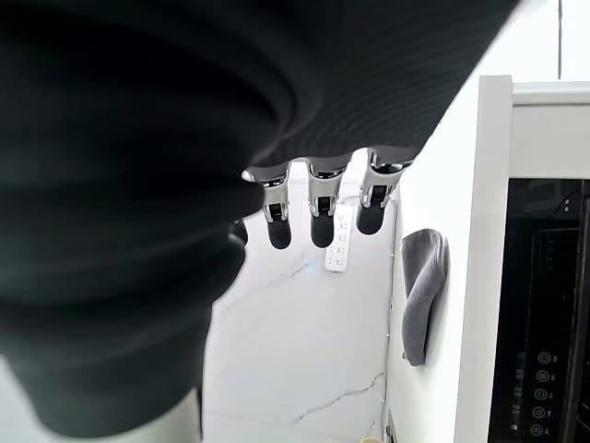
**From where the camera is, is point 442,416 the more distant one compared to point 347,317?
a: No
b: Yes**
a

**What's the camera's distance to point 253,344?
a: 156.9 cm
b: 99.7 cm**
b

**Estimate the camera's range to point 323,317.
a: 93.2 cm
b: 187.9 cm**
a

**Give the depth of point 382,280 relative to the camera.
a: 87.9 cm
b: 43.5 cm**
a

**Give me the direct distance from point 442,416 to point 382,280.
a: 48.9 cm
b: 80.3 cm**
a

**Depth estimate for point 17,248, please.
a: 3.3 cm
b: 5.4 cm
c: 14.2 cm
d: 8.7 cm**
b

